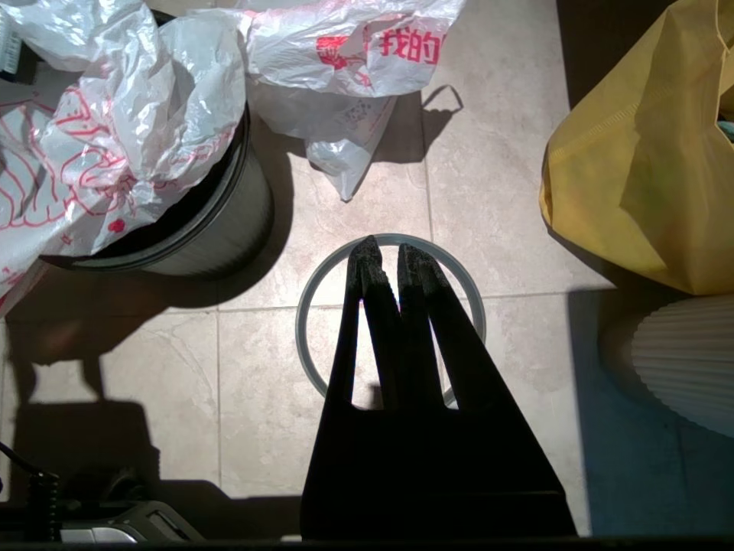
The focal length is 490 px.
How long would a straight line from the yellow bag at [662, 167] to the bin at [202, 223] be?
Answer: Approx. 43.9 centimeters
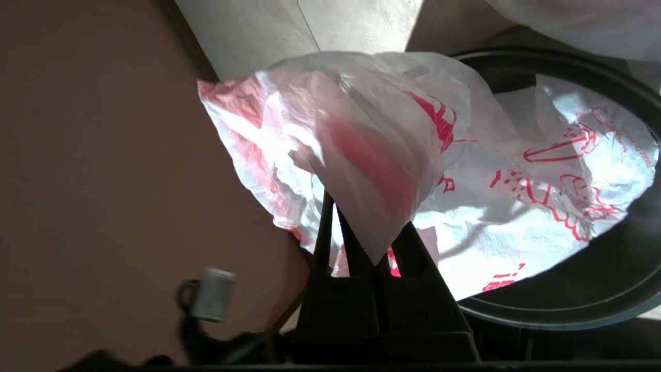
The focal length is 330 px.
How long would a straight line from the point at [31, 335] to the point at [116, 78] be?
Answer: Approx. 46.2 centimeters
